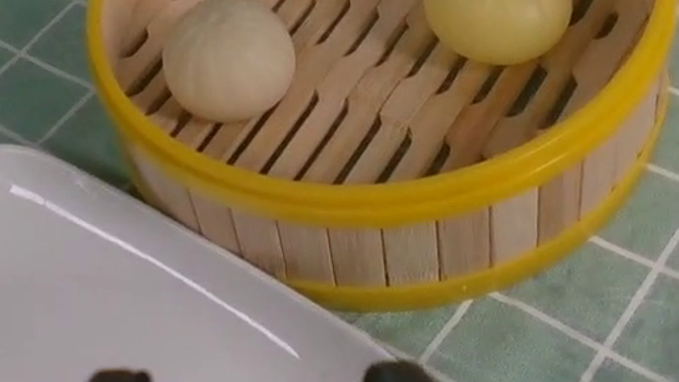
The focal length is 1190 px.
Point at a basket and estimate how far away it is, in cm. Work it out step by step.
Position in the image: (400, 232)
Endpoints: (95, 84), (674, 20)
Span in pixels = sqrt((674 - 95)**2 + (84 - 20)**2) = 583 px
Real span ~ 20.6 cm
Distance = focal length * real span / span in pixels = 1190 * 20.6 / 583 = 42.0 cm
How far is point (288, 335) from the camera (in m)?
0.422
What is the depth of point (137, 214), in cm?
46.1
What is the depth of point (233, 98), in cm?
45.3
